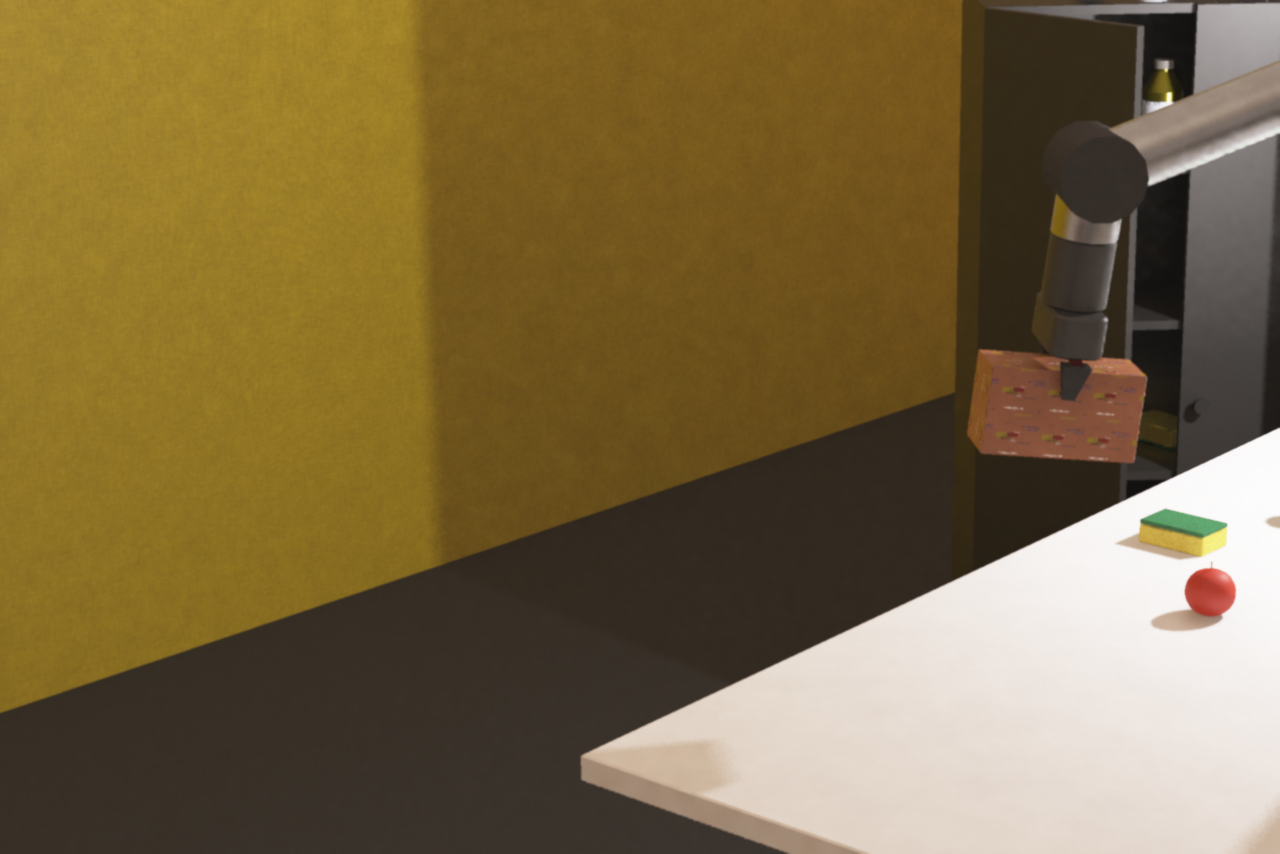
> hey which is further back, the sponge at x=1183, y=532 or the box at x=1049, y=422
The sponge.
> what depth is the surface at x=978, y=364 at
Approx. 2.76 metres.
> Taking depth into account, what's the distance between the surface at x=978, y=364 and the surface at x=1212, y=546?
Approx. 0.57 metres.
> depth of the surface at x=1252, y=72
Approx. 2.65 metres.
